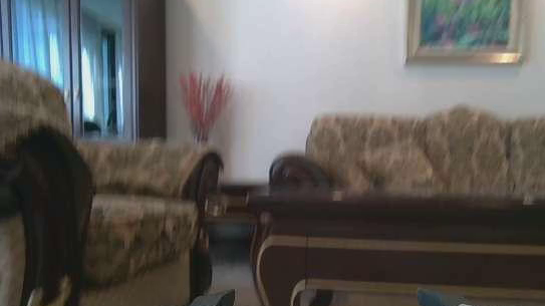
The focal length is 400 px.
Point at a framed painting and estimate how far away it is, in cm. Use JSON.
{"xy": [467, 12], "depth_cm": 269.5}
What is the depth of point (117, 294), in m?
1.050
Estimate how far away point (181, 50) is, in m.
2.986
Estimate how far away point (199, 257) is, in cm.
156.2
